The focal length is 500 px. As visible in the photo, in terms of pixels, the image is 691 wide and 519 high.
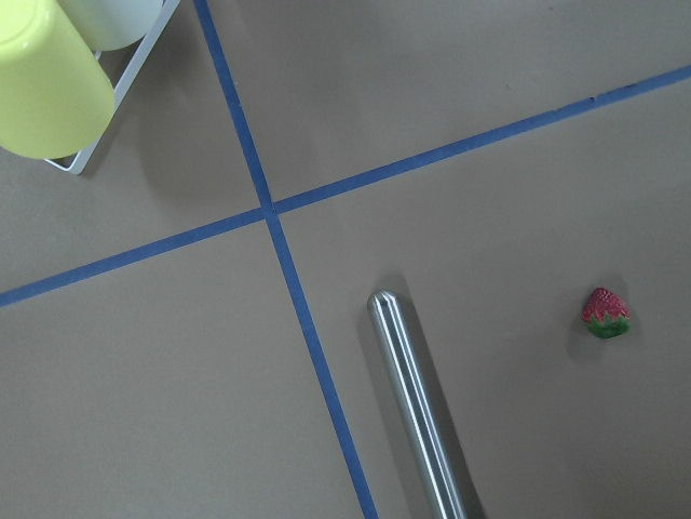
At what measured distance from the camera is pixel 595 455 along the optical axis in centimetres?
37.7

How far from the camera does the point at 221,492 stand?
0.372 meters

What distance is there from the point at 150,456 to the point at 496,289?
28.8 centimetres

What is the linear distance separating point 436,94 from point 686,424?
315 millimetres

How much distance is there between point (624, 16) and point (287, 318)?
355 mm

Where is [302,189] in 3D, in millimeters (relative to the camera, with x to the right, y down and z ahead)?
(-33, -55, 384)

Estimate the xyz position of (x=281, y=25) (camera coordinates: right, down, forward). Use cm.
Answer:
(-5.0, -18.3, 38.9)

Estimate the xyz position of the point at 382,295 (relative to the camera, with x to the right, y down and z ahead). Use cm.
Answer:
(2.7, 2.5, 36.5)

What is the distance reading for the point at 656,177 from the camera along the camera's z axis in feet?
1.271

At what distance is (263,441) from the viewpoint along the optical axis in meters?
0.374

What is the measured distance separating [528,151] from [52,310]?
382mm

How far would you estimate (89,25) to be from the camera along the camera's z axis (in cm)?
28.6

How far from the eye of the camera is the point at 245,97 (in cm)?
38.6

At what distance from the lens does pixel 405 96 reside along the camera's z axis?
15.28 inches

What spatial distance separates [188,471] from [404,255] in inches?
8.99

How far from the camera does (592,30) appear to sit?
393 millimetres

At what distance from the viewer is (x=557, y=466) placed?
376 millimetres

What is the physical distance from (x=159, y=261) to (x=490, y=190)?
0.258m
